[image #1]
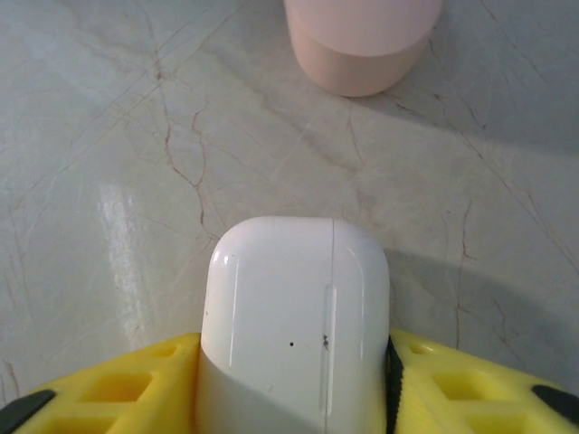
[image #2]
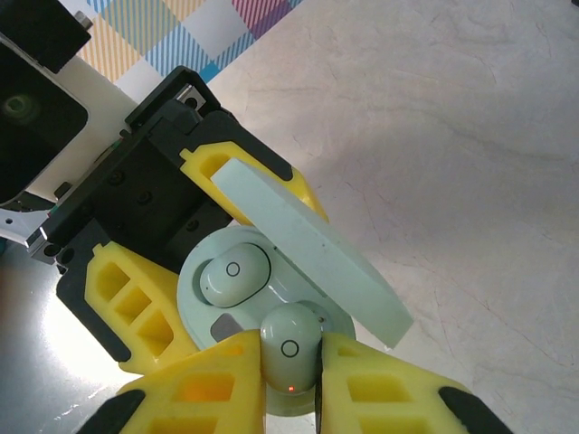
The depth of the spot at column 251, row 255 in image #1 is 8.2cm.
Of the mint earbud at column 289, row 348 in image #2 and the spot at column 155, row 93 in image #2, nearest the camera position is the mint earbud at column 289, row 348 in image #2.
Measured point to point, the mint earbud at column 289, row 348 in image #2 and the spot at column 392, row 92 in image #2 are 42.0cm apart.
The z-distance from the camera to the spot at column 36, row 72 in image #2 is 9.1cm.
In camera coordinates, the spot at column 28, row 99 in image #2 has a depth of 9.3cm.
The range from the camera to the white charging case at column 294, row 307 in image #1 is 7.8cm.
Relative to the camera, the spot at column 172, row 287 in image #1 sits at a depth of 10.1cm.
